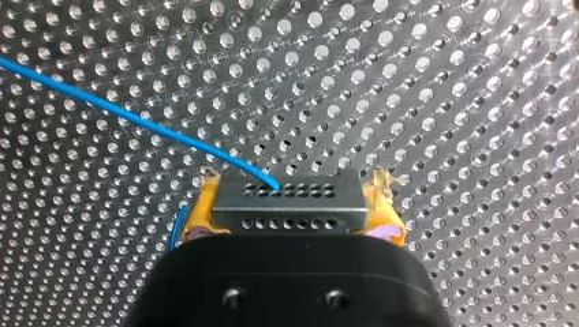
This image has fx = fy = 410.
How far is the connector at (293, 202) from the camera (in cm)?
11.8
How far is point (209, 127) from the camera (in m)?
0.31
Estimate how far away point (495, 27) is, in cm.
23.9
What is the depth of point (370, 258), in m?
0.08
